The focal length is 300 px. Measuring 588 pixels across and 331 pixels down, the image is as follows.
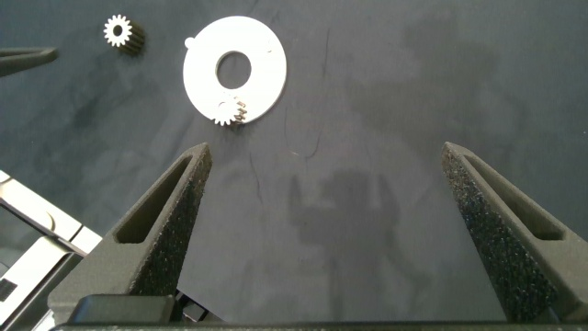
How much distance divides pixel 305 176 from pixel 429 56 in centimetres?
20.4

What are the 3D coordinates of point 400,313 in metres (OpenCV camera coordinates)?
(0.121, 0.175, 0.352)

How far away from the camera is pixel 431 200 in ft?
1.141

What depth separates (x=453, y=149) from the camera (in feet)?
0.389

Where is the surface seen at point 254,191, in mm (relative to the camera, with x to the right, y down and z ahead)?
(-56, 33, 384)

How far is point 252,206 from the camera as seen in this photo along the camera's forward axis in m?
0.384

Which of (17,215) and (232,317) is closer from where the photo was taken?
(232,317)

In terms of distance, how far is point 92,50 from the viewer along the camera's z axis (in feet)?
1.399

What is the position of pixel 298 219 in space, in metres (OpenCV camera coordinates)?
(0.000, 0.067, 0.374)

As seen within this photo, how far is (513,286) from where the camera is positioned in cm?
8.1

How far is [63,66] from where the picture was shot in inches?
17.07

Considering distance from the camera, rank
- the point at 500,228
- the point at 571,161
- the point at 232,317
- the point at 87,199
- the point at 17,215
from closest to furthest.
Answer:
the point at 500,228 < the point at 571,161 < the point at 232,317 < the point at 87,199 < the point at 17,215

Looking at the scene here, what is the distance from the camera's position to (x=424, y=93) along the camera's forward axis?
13.79 inches

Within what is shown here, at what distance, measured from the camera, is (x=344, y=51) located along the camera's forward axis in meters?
0.367

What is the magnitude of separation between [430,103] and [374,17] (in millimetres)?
125

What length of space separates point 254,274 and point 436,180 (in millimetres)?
252

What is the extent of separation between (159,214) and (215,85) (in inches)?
12.94

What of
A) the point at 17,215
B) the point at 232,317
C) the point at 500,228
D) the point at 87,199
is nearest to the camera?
the point at 500,228

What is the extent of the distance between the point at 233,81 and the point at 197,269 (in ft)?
0.832

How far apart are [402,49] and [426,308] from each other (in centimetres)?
30.7

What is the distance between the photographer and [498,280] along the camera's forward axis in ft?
0.287

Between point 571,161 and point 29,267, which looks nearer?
point 571,161

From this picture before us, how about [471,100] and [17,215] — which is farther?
[17,215]
